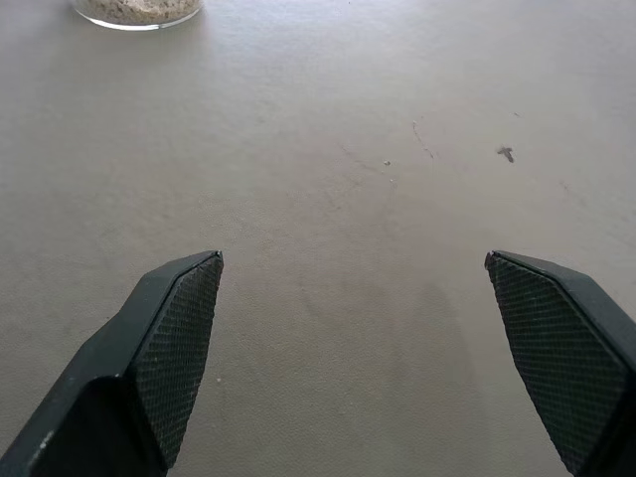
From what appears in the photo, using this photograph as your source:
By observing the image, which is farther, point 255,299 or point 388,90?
point 388,90

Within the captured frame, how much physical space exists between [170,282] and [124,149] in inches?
3.78

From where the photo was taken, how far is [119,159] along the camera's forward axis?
5.73 inches

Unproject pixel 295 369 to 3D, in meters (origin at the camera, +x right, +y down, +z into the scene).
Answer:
(-0.006, 0.035, 0.108)

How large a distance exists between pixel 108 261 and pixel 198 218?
0.100 feet

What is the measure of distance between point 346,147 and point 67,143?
10.5 centimetres

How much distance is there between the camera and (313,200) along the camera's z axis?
144mm

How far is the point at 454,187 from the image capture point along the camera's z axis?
6.05 inches

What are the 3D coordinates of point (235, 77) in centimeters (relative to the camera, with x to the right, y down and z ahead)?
(-3.7, -7.4, 17.9)

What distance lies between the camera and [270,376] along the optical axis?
106 mm

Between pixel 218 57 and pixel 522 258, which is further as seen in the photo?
pixel 218 57

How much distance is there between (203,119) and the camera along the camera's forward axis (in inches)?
6.37

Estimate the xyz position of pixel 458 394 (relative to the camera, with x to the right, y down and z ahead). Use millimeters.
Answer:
(37, 41, 105)

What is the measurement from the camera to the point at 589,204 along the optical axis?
0.510 ft

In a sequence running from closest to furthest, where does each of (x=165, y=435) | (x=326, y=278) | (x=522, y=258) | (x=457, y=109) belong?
(x=165, y=435) < (x=522, y=258) < (x=326, y=278) < (x=457, y=109)

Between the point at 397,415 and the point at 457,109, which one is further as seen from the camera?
the point at 457,109

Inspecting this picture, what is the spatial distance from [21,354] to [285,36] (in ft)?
0.58

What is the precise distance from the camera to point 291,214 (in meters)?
0.14

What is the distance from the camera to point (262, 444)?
97mm

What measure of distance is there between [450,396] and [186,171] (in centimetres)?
11.4

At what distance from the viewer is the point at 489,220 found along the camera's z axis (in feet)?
0.48

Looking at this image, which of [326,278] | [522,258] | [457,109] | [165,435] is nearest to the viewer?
[165,435]
